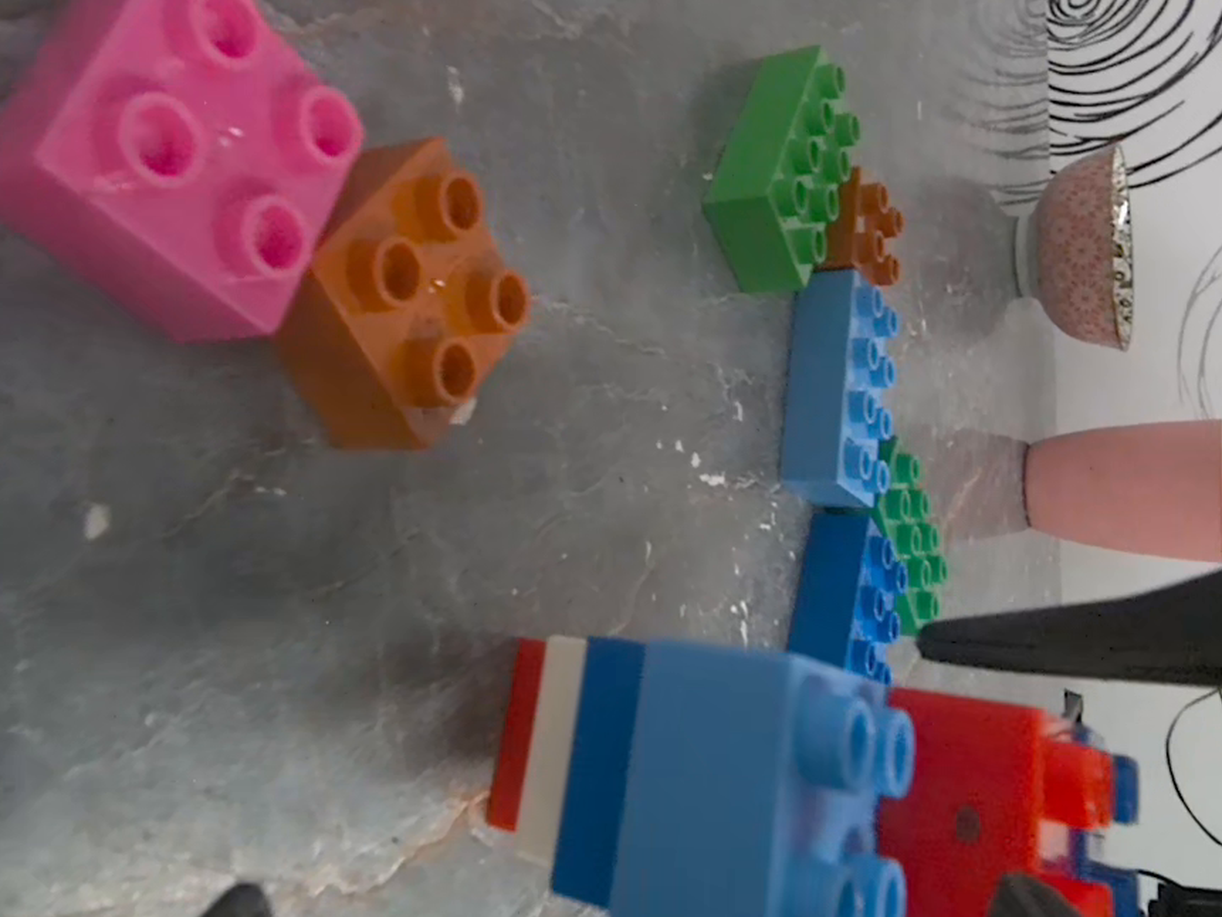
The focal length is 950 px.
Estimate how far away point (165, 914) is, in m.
0.121
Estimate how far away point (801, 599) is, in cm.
28.9
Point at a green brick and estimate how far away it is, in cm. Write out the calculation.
Location: (795, 135)
Edge pixels: (746, 290), (816, 47)
Span in pixels = √((816 − 746)² + (290 − 47)²) = 253 px
Physical span ≈ 6.9 cm
Depth = focal length × physical span / span in pixels = 950 × 6.9 / 253 = 25.9 cm
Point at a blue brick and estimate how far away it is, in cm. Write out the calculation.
Location: (757, 893)
Edge pixels: (626, 806), (874, 839)
Span in pixels = √((874 − 626)² + (839 − 806)²) = 250 px
Physical span ≈ 2.9 cm
Depth = focal length × physical span / span in pixels = 950 × 2.9 / 250 = 11.0 cm
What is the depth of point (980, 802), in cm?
11.9
